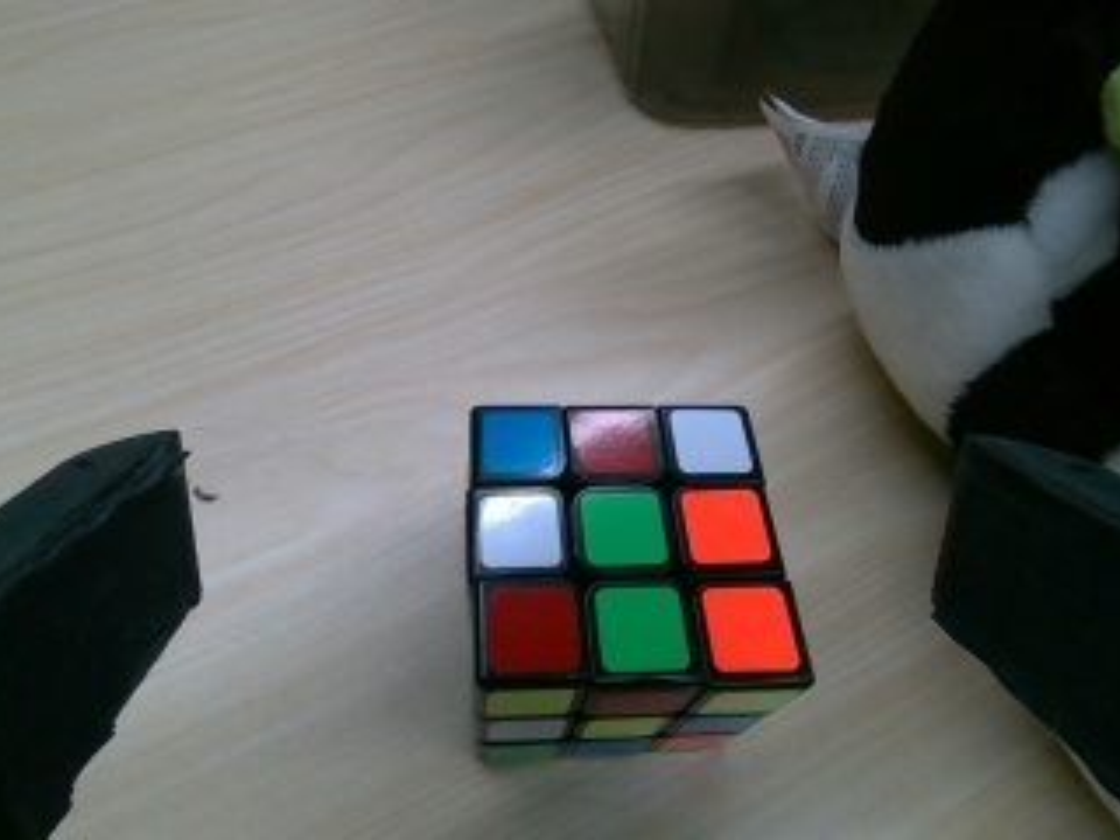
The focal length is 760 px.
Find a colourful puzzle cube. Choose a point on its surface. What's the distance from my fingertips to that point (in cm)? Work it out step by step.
Where the fingertips would meet: at (561, 470), depth: about 11.4 cm
Colourful puzzle cube: at (635, 603), depth: about 12.8 cm
Ahead = object depth - fingertip depth = 12.8 - 11.4 = 1.4 cm
Right of the fingertips: about 1.4 cm
Down from the fingertips: about 2.3 cm
Straight-line distance = sqrt(ahead^2 + right^2 + down^2) = sqrt(1.4^2 + 1.4^2 + 2.3^2) = 3.0 cm
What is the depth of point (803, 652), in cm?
12.5
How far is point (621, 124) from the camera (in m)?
0.294
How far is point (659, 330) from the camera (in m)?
0.236
